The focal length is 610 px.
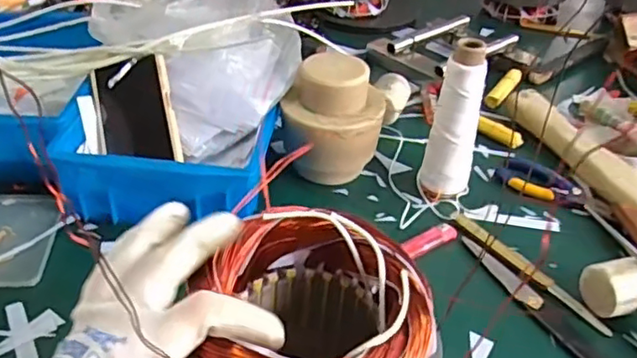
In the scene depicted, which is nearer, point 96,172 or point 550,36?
point 96,172

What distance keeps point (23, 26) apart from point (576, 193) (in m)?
0.684

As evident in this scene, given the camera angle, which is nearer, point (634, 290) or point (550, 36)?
point (634, 290)

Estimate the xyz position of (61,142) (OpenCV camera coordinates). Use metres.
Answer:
(-0.249, -0.035, 0.594)

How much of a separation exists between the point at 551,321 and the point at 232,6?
45.9 cm

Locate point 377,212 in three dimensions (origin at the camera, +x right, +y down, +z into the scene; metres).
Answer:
(0.063, 0.036, 0.657)

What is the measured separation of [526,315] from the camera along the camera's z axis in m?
0.547

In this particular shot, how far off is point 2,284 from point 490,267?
445 mm

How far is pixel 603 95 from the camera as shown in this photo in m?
0.892

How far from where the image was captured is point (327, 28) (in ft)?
3.444

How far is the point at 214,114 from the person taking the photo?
2.032 feet

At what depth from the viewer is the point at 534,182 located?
2.314 feet

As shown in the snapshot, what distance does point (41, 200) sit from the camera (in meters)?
0.631

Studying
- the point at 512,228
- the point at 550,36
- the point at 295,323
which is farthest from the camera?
the point at 550,36

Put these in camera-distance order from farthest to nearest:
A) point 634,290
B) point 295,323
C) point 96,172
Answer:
point 96,172
point 634,290
point 295,323

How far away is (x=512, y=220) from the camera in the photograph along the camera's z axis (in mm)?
664

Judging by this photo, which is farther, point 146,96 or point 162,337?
point 146,96

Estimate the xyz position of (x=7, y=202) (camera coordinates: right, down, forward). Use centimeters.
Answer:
(-32.3, 2.4, 63.4)

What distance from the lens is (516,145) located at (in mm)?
774

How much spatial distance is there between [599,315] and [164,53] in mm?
482

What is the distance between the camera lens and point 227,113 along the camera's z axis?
0.627 m

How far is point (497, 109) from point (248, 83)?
1.277 feet

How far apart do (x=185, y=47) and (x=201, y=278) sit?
0.345 metres
